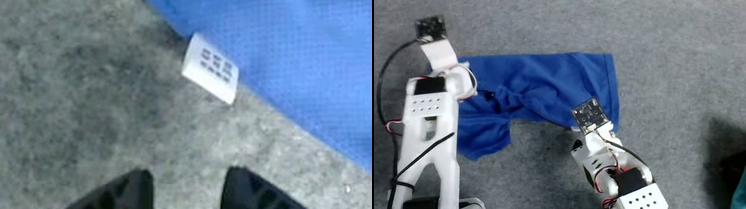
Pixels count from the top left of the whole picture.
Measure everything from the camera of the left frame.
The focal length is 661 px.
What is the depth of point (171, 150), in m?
0.171
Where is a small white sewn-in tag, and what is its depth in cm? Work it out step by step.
Position in the image: (212, 68)
Endpoints: (186, 52), (238, 85)
Size in pixels = √((238 - 186)² + (85 - 52)²) = 62 px
Actual size ≈ 1.6 cm
Distance from the camera = focal length · actual size / size in pixels = 661 · 1.6 / 62 = 17.1 cm
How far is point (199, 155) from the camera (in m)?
0.172
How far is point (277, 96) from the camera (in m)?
0.175
